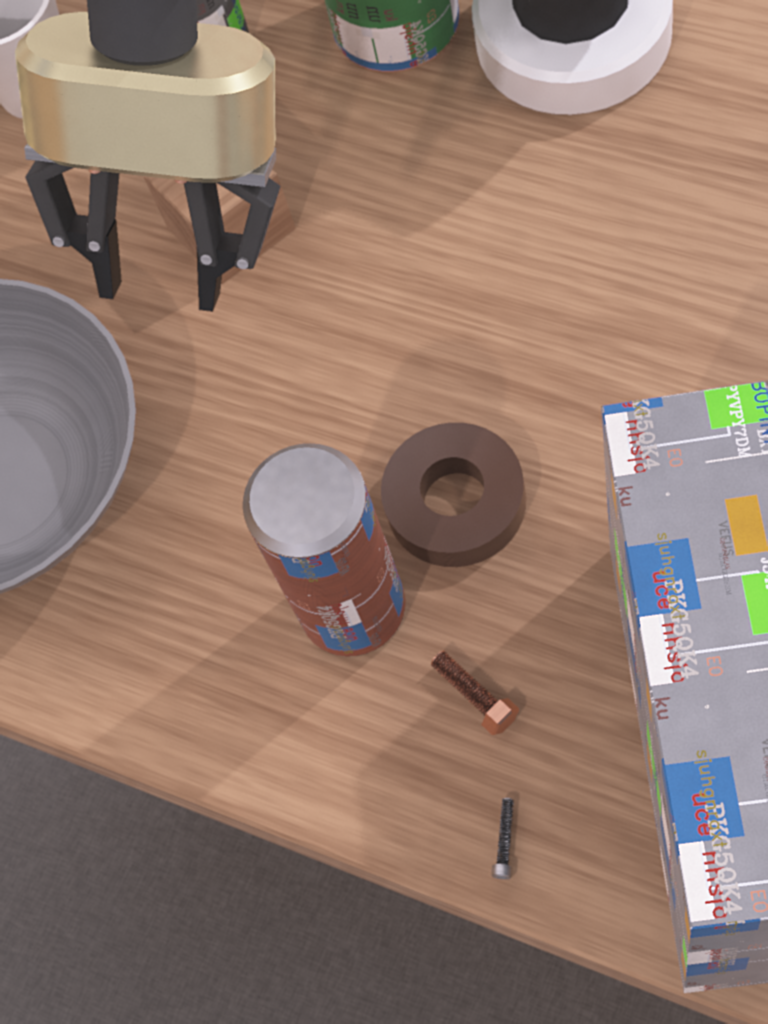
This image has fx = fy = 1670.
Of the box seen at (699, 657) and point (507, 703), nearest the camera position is the box seen at (699, 657).
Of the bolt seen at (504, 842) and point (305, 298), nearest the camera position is the bolt seen at (504, 842).
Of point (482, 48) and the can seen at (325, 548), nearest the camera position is the can seen at (325, 548).
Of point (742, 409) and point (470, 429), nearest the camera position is point (742, 409).
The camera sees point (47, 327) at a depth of 0.875m.
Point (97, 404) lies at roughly 0.870m from the camera.
